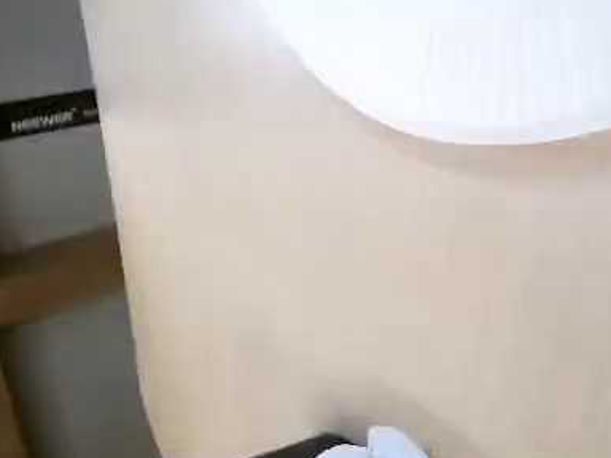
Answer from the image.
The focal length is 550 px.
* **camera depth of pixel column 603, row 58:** 4.2in
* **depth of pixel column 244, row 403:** 11.2in
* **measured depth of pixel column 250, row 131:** 8.2in
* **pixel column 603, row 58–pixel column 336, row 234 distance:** 3.9in
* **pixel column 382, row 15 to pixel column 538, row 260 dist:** 2.8in
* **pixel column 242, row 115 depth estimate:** 8.2in
